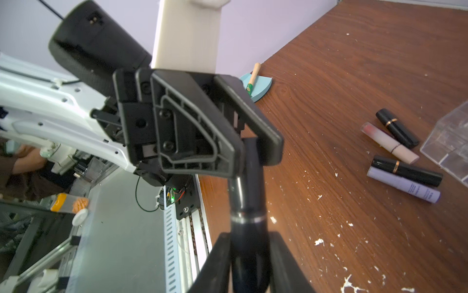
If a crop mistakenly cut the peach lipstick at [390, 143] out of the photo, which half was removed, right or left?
Right
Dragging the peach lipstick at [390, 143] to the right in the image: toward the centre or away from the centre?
Away from the centre
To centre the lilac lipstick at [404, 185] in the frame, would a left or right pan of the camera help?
Right
